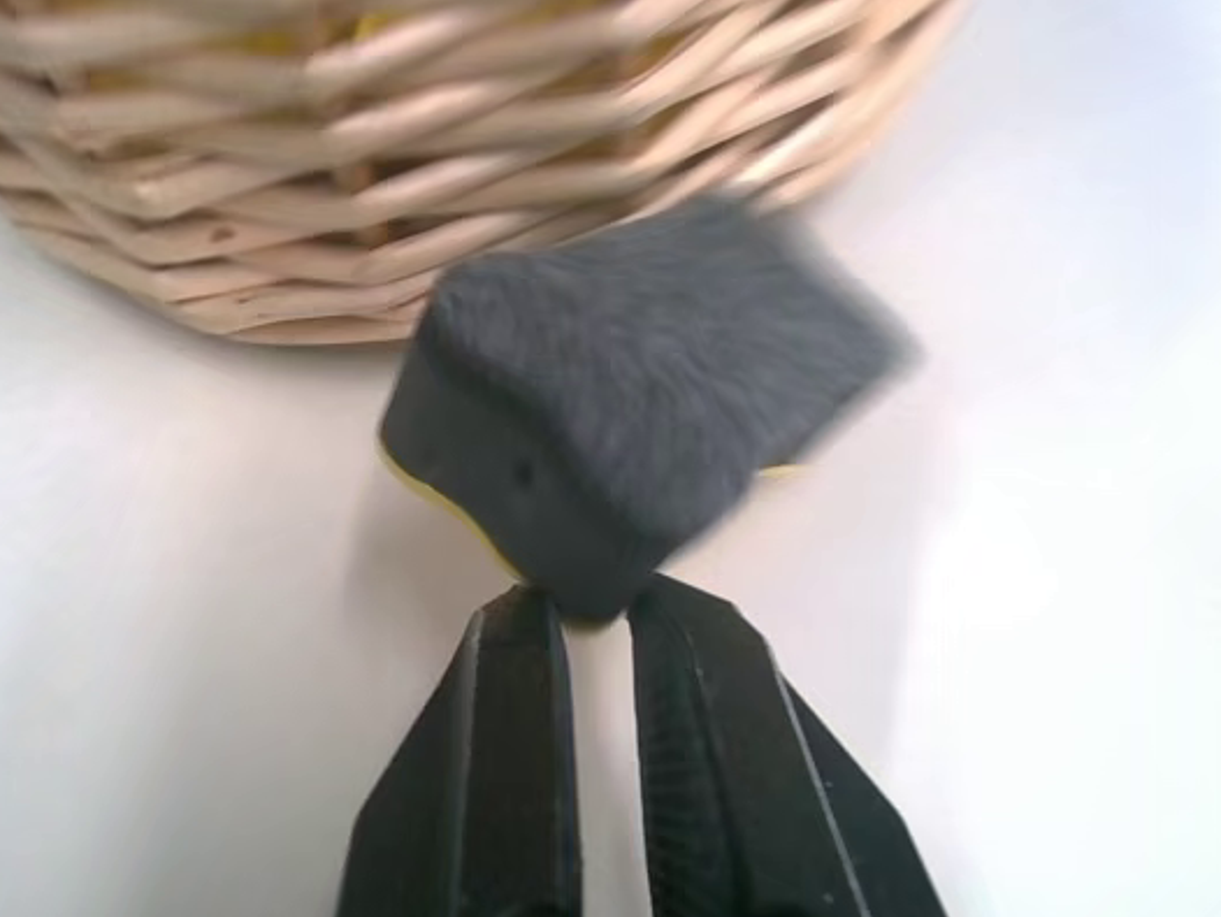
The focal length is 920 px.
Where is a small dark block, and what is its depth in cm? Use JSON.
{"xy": [641, 400], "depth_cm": 8.4}
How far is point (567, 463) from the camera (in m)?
0.081
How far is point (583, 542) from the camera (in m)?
0.083
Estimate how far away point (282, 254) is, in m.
0.123
